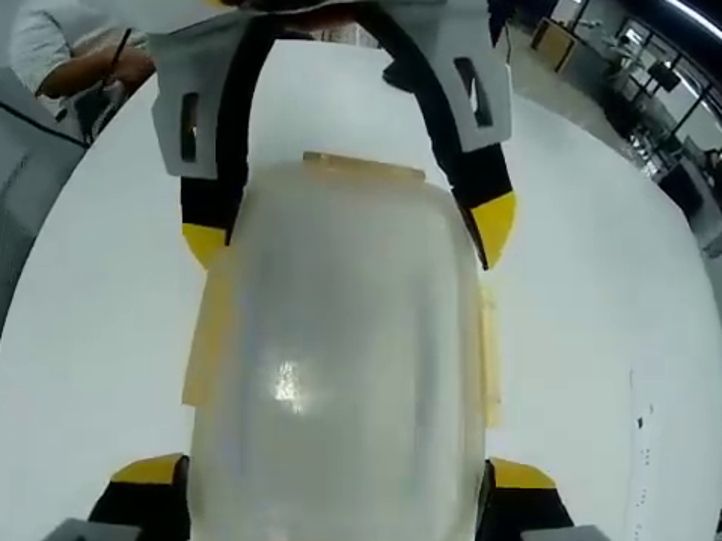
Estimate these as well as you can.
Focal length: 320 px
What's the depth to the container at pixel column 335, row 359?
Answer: 16.3 centimeters
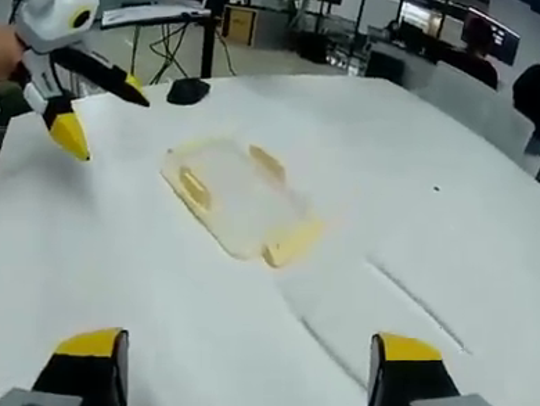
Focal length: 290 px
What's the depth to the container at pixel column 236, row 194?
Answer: 31.7 centimeters
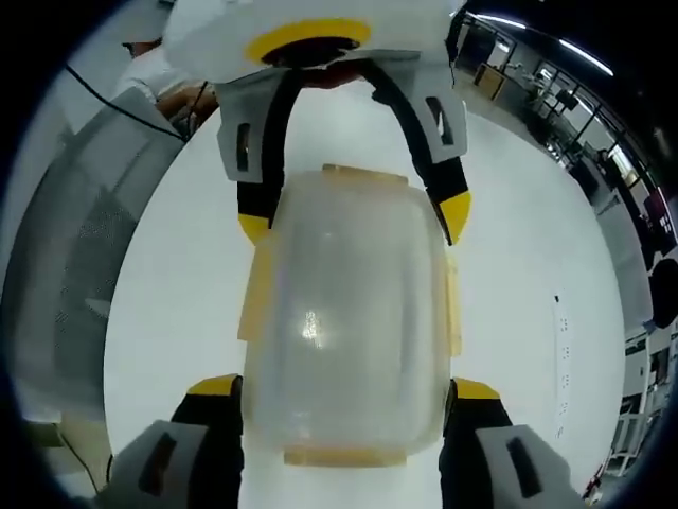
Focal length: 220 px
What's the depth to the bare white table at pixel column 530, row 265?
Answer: 22.5 centimeters
